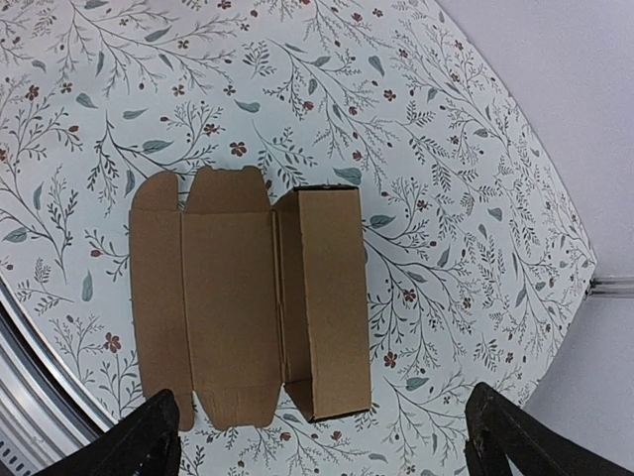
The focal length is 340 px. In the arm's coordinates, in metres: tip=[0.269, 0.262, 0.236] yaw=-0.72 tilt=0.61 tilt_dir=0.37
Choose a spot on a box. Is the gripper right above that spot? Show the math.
Box: at (250, 306)
Spot straight below the gripper: (247, 317)
Offset right in the image ~ 0.003 m
Offset up in the image ~ 0.010 m
Image right, in the arm's axes = (cos(yaw), sin(yaw)) = (cos(-0.72), sin(-0.72)) = (0.752, -0.659)
Image up, in the arm's axes = (-sin(yaw), cos(yaw)) = (0.659, 0.752)
Move = offset right * image right + offset up * image up = 0.003 * (0.752, -0.659) + 0.010 * (0.659, 0.752) = (0.009, 0.006) m
Goal = tip + move = (0.269, 0.262) + (0.009, 0.006) = (0.278, 0.268) m
Distance to move = sqrt(0.009**2 + 0.006**2) = 0.011 m
Lined up (within 0.02 m)? 0.011 < 0.02, so yes
